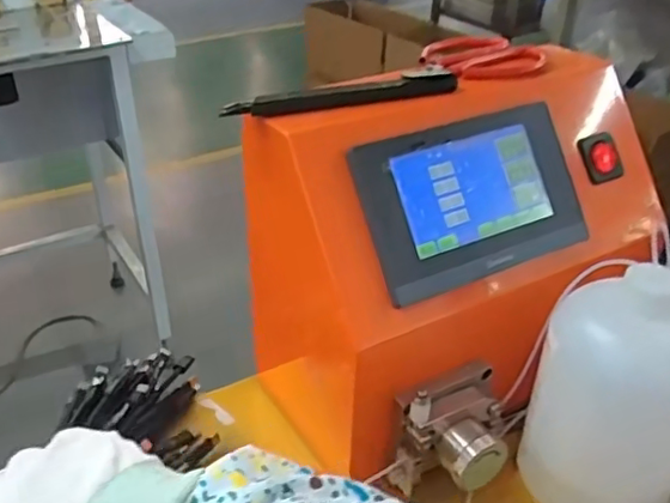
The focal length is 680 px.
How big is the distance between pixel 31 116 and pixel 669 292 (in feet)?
4.31

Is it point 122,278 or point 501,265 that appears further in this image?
point 122,278

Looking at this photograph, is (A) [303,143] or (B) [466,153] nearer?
(A) [303,143]

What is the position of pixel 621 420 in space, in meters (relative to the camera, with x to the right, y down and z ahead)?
(0.143, 0.085, 0.349)

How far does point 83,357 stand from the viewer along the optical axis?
1552mm

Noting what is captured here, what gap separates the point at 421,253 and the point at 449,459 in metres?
0.11

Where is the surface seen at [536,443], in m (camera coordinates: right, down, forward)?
(0.108, 0.104, 0.374)

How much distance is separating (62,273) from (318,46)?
1.39 meters

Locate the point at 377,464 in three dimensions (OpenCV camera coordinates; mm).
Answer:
(23, 116, 374)

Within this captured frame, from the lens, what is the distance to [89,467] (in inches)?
10.93

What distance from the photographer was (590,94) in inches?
16.75

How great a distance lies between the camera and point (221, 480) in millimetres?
254

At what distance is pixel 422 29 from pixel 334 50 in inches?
13.15

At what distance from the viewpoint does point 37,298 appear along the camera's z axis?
1730 mm

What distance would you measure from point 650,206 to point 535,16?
7.193 ft

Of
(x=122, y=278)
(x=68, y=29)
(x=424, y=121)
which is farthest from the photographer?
(x=122, y=278)

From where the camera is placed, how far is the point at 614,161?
1.404ft

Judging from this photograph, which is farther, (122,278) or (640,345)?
(122,278)

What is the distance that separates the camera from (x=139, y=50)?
3.806ft

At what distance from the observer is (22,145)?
4.521ft

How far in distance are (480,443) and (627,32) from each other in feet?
6.69

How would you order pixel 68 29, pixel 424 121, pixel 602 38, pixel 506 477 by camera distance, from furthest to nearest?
pixel 602 38, pixel 68 29, pixel 506 477, pixel 424 121

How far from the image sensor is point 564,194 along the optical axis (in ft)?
1.32
